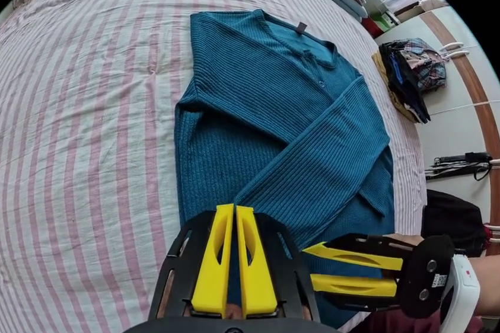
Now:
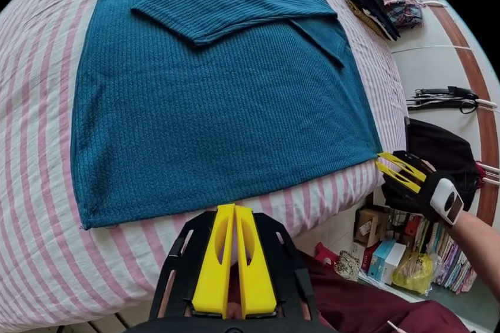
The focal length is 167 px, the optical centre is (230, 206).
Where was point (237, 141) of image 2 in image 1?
hidden
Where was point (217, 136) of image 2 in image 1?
hidden
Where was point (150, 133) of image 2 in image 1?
out of view
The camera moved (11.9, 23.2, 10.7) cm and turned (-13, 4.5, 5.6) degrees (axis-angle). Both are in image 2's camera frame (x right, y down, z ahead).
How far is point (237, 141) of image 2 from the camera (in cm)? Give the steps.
In image 1: hidden, so can't triangulate
Depth by eye ~ 20.0 cm
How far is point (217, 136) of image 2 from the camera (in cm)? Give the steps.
In image 1: hidden, so can't triangulate
Depth by eye ~ 19.1 cm
